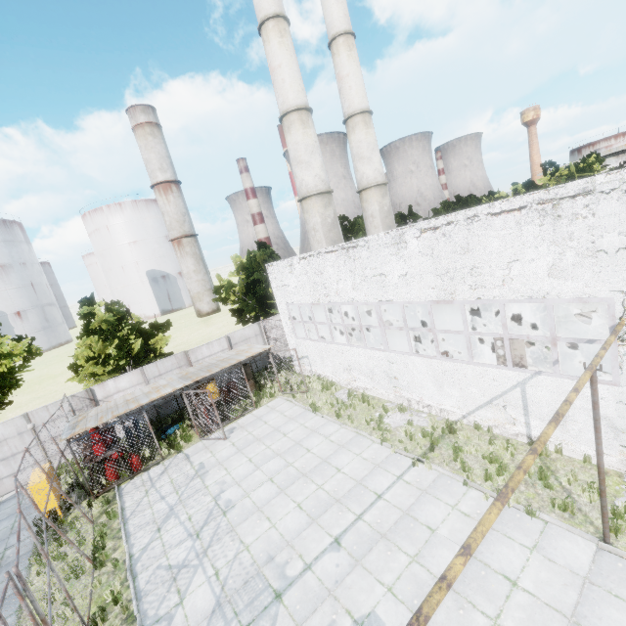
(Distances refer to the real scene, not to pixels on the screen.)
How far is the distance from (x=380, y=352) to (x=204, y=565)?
10.4m

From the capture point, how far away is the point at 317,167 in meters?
24.3

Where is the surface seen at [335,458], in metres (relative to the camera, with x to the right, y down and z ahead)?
(0.89, 5.86, 12.62)

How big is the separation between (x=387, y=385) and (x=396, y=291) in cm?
507

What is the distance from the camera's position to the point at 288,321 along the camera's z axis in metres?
21.3

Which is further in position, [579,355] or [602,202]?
[579,355]

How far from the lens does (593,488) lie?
8656mm

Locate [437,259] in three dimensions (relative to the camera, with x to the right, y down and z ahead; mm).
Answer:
(4464, -1908, 11203)

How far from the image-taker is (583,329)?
17.6 metres

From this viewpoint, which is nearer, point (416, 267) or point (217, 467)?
point (416, 267)

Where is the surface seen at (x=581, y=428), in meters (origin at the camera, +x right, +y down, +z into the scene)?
(8.02, 3.46, 9.34)

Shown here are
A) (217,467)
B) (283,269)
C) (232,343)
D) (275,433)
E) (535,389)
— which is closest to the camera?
(535,389)

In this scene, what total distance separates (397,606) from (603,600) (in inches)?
163

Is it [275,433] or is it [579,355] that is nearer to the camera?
[579,355]

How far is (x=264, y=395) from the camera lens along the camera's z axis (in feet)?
63.7

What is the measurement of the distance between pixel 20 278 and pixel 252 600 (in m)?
102

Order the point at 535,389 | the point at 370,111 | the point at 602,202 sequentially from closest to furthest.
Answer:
the point at 602,202, the point at 535,389, the point at 370,111

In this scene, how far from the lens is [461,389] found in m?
12.2

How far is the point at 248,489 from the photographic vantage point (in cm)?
1208

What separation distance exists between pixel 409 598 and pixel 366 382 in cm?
993

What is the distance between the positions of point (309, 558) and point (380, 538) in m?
2.06

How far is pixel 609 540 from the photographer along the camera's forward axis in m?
7.24

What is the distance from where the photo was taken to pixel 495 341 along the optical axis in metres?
10.6
